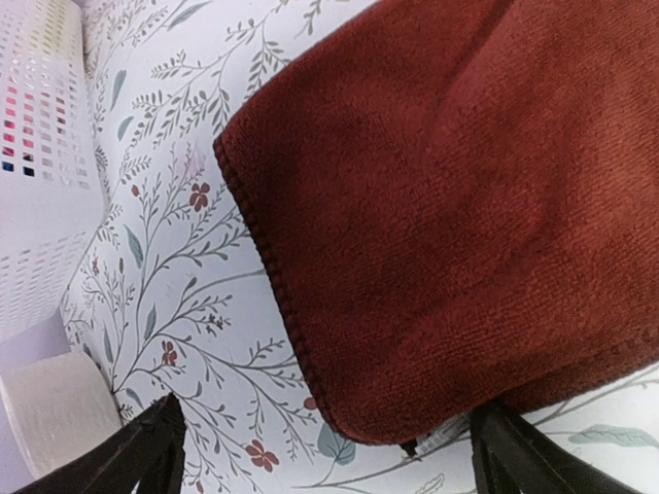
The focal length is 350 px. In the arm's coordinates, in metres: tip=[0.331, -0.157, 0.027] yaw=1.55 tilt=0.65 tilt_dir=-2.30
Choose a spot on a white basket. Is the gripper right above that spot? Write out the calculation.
White basket: pixel (51, 196)
Spot straight below the gripper: (343, 405)
Gap right in the image: about -0.170 m
Gap up in the image: about 0.075 m
Image right, in the arm's axes = (cos(yaw), sin(yaw)) = (cos(1.55), sin(1.55)) = (0.021, 1.000)
Image up, in the arm's axes = (-sin(yaw), cos(yaw)) = (-1.000, 0.021)
Move = gap right * image right + gap up * image up = -0.170 * (0.021, 1.000) + 0.075 * (-1.000, 0.021) = (-0.079, -0.168) m
Target = tip + move = (0.331, -0.157) + (-0.079, -0.168) = (0.252, -0.325) m
Distance to move = sqrt((-0.079)^2 + (-0.168)^2) = 0.186 m
Lined up (within 0.02 m)? 0.186 >= 0.02, so no
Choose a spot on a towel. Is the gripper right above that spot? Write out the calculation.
Towel: pixel (443, 177)
Spot straight below the gripper: (343, 405)
Gap right in the image: about 0.028 m
Gap up in the image: about 0.069 m
Image right, in the arm's axes = (cos(yaw), sin(yaw)) = (cos(1.55), sin(1.55)) = (0.021, 1.000)
Image up, in the arm's axes = (-sin(yaw), cos(yaw)) = (-1.000, 0.021)
Move = gap right * image right + gap up * image up = 0.028 * (0.021, 1.000) + 0.069 * (-1.000, 0.021) = (-0.068, 0.029) m
Target = tip + move = (0.331, -0.157) + (-0.068, 0.029) = (0.263, -0.128) m
Distance to move = sqrt((-0.068)^2 + 0.029^2) = 0.074 m
Lined up (within 0.02 m)? 0.074 >= 0.02, so no
